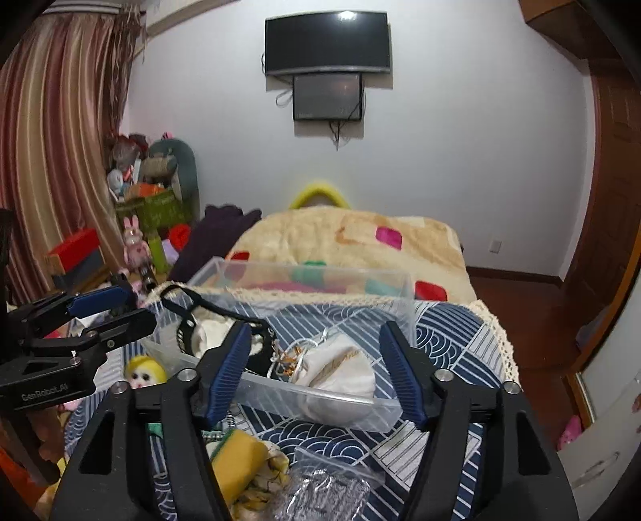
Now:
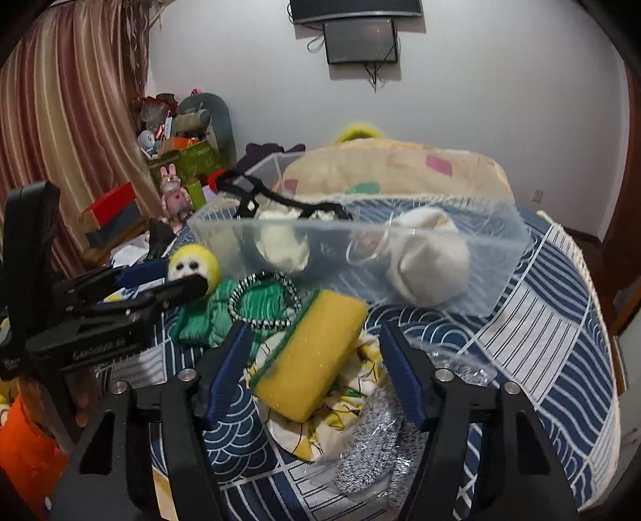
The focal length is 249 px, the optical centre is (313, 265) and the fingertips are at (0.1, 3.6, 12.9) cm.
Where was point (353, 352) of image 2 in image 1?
[265, 462]
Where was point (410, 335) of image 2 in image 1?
[313, 449]
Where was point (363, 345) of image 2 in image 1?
[272, 457]
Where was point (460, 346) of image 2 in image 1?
[356, 458]
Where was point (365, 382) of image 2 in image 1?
[272, 484]
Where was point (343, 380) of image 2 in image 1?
[256, 481]
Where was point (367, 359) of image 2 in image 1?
[274, 468]
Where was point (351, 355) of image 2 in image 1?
[263, 464]
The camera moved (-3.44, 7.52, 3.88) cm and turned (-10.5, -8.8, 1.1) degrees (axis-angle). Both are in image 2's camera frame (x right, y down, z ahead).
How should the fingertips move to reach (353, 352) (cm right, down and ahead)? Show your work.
Match in image 1: (265, 462)
Lens distortion: too large to triangulate
Depth ≈ 13.9 cm
Right of the camera ≈ 2.4 cm
Down from the camera ≈ 5.1 cm
Offset = (right, down, depth) − fingertips = (2.4, 5.1, 13.9) − (0.1, 3.6, 12.9) = (2.3, 1.5, 1.0) cm
Would closing now pinch that exact spot? maybe
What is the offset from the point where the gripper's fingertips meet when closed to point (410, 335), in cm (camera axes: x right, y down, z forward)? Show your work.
Match in image 1: (313, 449)
Lens distortion: too large to triangulate
Depth ≈ 15.6 cm
Right of the camera ≈ 6.7 cm
Down from the camera ≈ 4.8 cm
Offset = (right, down, depth) − fingertips = (6.7, 4.8, 15.6) − (0.1, 3.6, 12.9) = (6.6, 1.2, 2.7) cm
Would closing now pinch that exact spot? no
